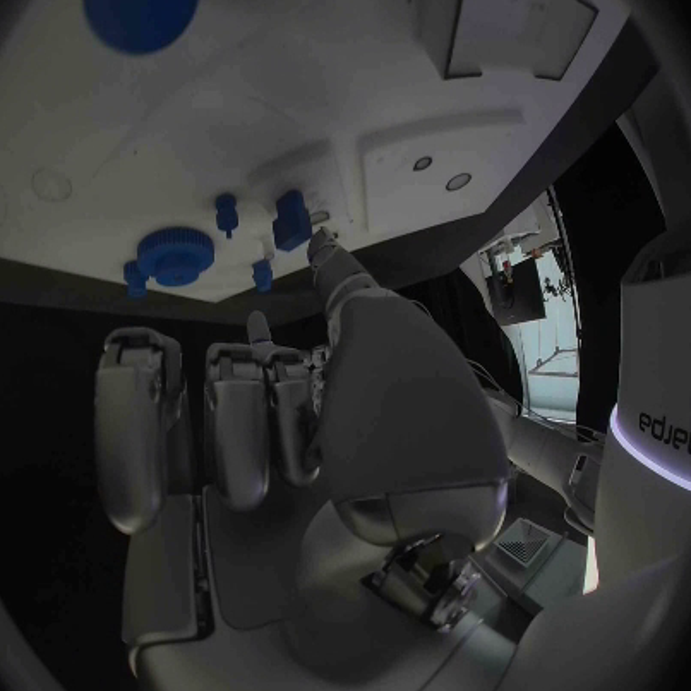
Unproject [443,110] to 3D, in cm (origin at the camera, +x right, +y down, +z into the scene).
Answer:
(5.8, -10.2, 9.6)

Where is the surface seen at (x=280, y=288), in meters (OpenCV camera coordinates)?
(-0.104, -0.072, 0.353)

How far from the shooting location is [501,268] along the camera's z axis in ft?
4.896

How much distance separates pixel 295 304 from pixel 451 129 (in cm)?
43.4

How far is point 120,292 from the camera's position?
165mm

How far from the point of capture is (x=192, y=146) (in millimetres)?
75

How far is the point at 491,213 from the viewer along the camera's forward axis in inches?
10.42

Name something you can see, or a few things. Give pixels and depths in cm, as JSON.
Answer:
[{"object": "small blue peg", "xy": [292, 218], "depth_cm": 12.3}, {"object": "board", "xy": [343, 66], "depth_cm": 6.5}, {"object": "blue gear", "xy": [175, 251], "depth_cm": 12.6}]

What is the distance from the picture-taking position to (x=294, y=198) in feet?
0.404

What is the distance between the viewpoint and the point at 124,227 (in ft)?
0.309

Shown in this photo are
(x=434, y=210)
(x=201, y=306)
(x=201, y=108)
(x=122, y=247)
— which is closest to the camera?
(x=201, y=108)

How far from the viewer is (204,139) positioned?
0.245ft

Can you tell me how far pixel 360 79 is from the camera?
73 millimetres

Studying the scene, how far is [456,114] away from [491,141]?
3.9 centimetres

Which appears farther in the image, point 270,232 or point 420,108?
point 270,232

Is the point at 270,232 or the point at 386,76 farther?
the point at 270,232

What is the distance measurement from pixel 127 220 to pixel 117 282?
0.095 m

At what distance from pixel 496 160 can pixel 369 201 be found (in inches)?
4.33
